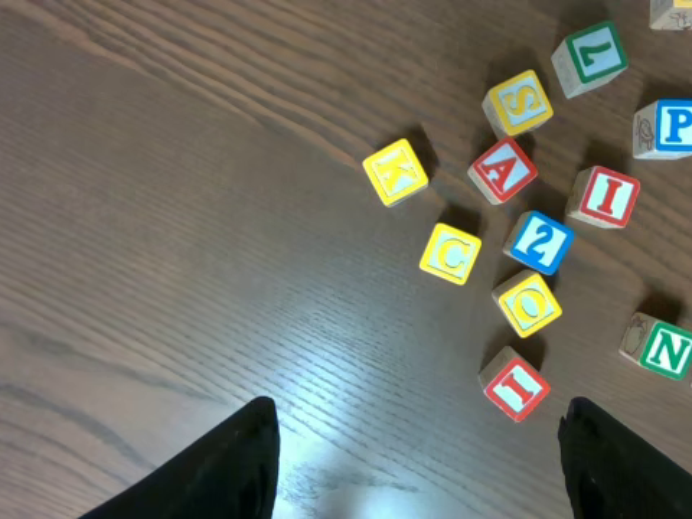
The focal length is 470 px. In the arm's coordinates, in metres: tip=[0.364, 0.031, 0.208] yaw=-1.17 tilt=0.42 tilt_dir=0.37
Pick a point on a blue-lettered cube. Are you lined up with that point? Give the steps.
Blue-lettered cube: at (542, 238)
Where the gripper would land: (409, 299)
Error right in the picture ≈ 0.078 m
Error up in the picture ≈ 0.041 m
Picture right, in the arm's axes = (cos(yaw), sin(yaw)) = (cos(-1.17), sin(-1.17)) = (0.390, -0.921)
Picture up, in the arm's axes = (-sin(yaw), cos(yaw)) = (0.921, 0.390)
Move = error right × picture right + error up × picture up = 0.078 × (0.390, -0.921) + 0.041 × (0.921, 0.390) = (0.068, -0.056) m
Target = tip + move = (0.364, 0.031) + (0.068, -0.056) = (0.432, -0.025) m
Length of the move = √(0.068² + (-0.056)²) = 0.088 m
Lined up (within 0.02 m)? 0.088 ≥ 0.02, so no
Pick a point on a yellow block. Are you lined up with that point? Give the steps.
Yellow block: at (394, 170)
Where the gripper would land: (409, 299)
Error right in the picture ≈ -0.010 m
Error up in the picture ≈ 0.080 m
Picture right, in the arm's axes = (cos(yaw), sin(yaw)) = (cos(-1.17), sin(-1.17)) = (0.390, -0.921)
Picture up, in the arm's axes = (-sin(yaw), cos(yaw)) = (0.921, 0.390)
Move = error right × picture right + error up × picture up = -0.010 × (0.390, -0.921) + 0.080 × (0.921, 0.390) = (0.070, 0.040) m
Target = tip + move = (0.364, 0.031) + (0.070, 0.040) = (0.434, 0.071) m
Length of the move = √(0.070² + 0.040²) = 0.081 m
Lined up (within 0.02 m)? 0.081 ≥ 0.02, so no
